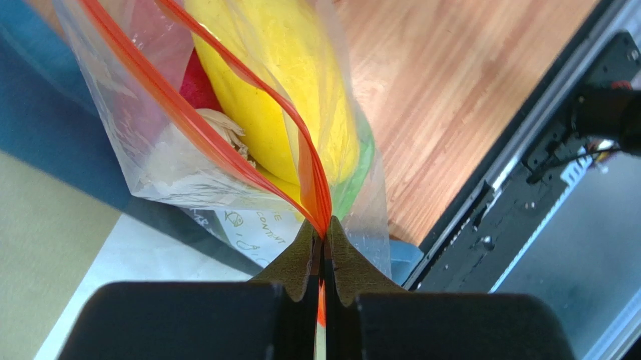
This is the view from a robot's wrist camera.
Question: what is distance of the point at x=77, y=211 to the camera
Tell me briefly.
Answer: I'd estimate 16.2 cm.

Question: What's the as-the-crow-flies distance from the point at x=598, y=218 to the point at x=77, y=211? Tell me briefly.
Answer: Close to 64.6 cm.

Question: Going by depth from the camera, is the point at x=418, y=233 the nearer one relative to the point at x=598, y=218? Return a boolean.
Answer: true

